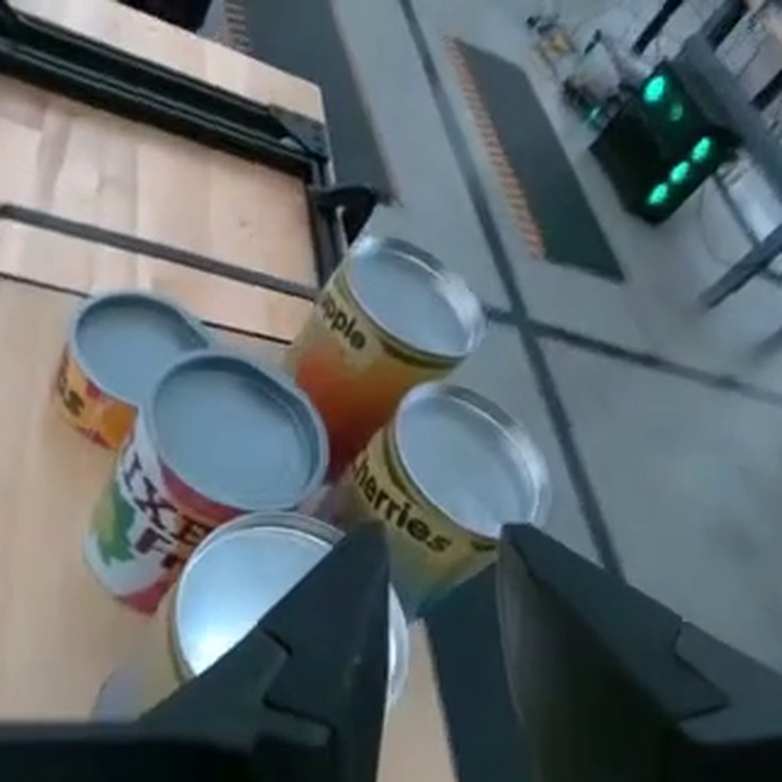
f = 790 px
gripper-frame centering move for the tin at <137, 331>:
left 4.4 inches / down 0.8 inches
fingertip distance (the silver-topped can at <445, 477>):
6.7 inches
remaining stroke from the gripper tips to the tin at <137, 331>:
9.3 inches
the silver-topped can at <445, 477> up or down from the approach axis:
down
